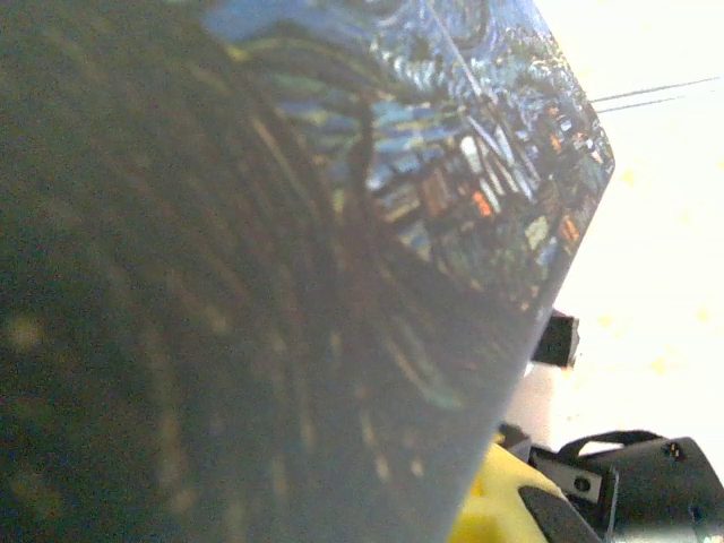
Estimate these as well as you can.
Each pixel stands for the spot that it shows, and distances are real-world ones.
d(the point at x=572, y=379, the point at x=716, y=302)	8.7 in
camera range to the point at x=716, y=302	24.2 in
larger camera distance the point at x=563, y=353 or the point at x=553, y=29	the point at x=553, y=29
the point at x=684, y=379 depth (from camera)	24.0 in
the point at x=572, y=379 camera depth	25.8 in
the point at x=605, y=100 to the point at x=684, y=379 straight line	16.9 in
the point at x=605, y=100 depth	27.1 in
